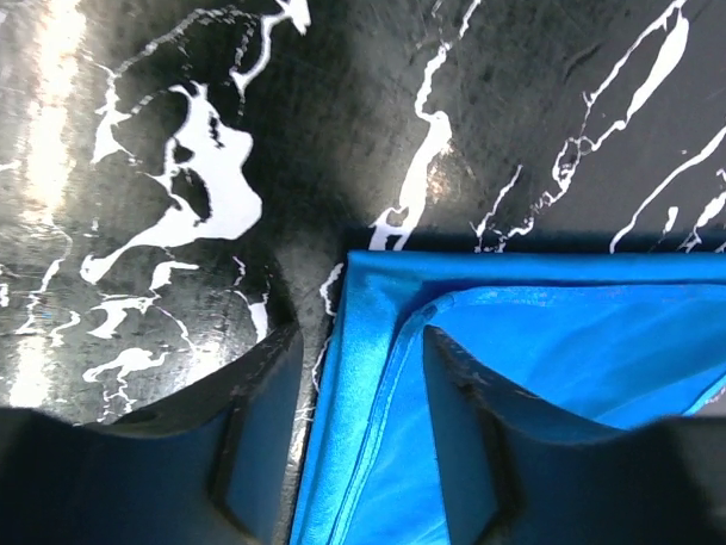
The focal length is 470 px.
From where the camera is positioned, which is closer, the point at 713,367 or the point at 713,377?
the point at 713,367

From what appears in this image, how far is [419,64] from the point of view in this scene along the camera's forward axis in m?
0.112

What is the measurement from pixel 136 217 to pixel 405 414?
0.126 metres

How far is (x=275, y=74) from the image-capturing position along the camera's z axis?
0.342ft

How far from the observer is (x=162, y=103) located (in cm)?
10.1

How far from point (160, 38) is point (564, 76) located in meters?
0.101

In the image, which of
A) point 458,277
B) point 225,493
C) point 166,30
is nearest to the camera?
point 225,493

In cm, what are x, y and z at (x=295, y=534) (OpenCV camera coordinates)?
(-3.2, 12.4, 21.7)

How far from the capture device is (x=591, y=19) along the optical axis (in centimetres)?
11.8

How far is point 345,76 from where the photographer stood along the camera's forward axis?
0.109 meters

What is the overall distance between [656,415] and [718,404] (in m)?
0.073

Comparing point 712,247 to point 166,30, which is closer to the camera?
point 166,30

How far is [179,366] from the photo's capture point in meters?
0.146

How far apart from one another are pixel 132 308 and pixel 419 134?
92mm

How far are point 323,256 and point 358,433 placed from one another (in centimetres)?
8.1

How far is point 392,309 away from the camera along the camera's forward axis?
149 millimetres

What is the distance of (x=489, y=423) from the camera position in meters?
0.072

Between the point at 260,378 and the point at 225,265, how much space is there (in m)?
0.044

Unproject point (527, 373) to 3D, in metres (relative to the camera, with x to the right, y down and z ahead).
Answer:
(0.070, 0.043, 0.195)

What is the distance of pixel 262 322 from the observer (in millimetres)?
145

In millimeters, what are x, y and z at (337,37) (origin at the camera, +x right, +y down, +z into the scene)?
(-6, -52, 104)

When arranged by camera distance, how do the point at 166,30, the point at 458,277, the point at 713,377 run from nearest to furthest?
the point at 166,30
the point at 458,277
the point at 713,377

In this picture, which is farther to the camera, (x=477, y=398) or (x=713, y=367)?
(x=713, y=367)
